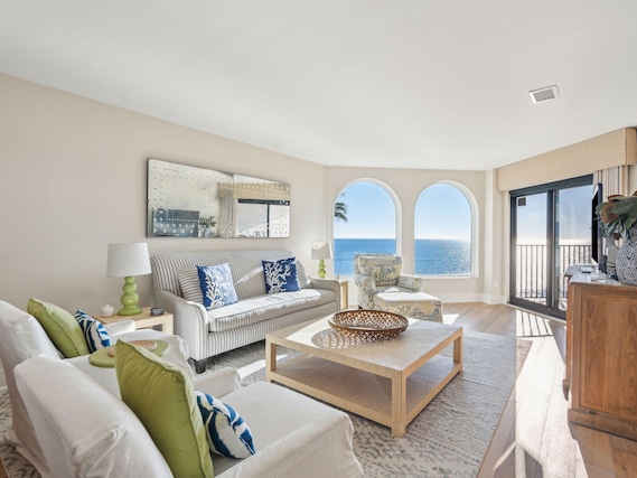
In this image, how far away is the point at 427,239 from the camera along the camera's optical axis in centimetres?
631

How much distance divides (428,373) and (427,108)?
91.4 inches

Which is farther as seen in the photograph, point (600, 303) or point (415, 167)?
point (415, 167)

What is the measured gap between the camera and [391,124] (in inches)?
139

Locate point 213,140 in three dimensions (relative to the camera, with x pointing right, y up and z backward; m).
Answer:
(-1.24, 1.17, -3.99)

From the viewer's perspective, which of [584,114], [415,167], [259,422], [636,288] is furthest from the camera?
[415,167]

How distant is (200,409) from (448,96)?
9.43 feet

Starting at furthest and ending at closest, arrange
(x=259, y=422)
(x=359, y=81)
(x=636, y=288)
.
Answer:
(x=359, y=81)
(x=636, y=288)
(x=259, y=422)

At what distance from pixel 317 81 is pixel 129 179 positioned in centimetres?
207

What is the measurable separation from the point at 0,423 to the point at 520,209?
6352 millimetres

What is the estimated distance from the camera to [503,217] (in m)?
5.49

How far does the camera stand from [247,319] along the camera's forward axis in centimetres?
314

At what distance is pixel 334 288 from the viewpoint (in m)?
4.29

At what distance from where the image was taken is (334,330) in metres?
2.65

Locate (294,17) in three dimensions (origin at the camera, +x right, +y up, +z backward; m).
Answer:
(-0.13, 1.24, -1.86)

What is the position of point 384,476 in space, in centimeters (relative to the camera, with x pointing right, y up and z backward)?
(33, -117, -162)

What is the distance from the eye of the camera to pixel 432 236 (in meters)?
6.52

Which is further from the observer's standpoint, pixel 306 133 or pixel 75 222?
pixel 306 133

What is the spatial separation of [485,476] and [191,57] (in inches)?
119

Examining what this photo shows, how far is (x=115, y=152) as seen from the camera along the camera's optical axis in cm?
320

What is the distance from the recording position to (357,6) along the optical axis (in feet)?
5.75

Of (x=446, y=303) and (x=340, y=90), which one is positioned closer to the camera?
(x=340, y=90)

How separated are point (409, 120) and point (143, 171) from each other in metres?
2.73
